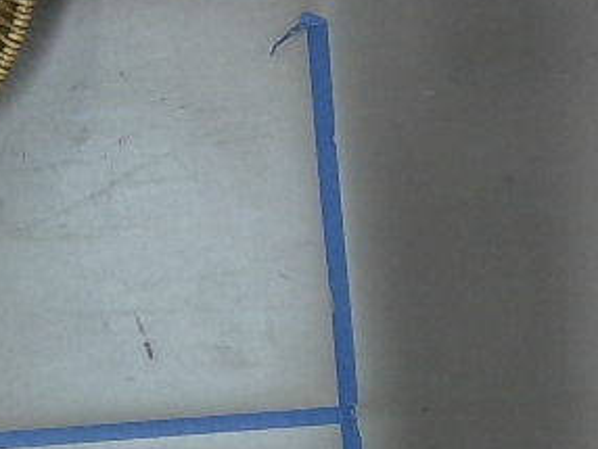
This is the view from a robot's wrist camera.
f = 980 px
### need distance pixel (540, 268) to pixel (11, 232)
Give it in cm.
26.6 centimetres

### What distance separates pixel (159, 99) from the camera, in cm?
47.1 centimetres

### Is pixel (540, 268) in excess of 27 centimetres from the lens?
Yep

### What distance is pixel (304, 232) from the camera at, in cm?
48.7 centimetres

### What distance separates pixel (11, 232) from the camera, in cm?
49.1 centimetres

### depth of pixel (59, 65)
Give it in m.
0.467 metres

